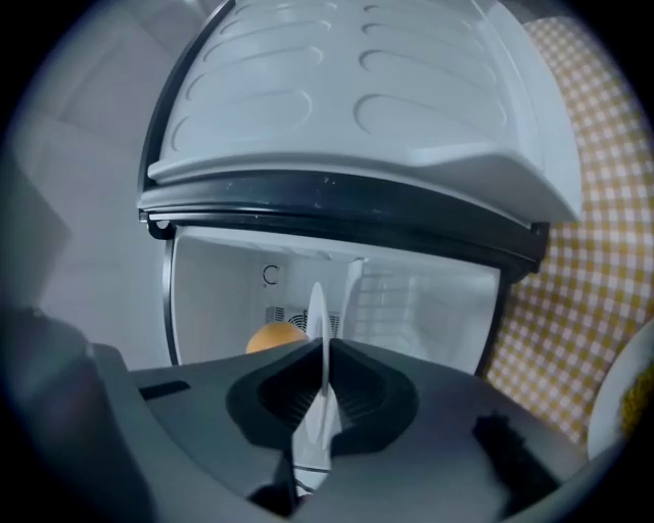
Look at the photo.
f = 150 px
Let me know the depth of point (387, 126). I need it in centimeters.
Around 8.0 cm.
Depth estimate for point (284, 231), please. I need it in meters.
Its depth is about 0.143 m.
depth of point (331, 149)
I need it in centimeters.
8.4 cm.
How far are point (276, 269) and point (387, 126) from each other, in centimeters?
My estimate is 33.4 cm.
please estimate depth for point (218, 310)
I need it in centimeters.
Somewhere near 22.8 cm.
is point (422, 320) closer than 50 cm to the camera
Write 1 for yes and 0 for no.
1
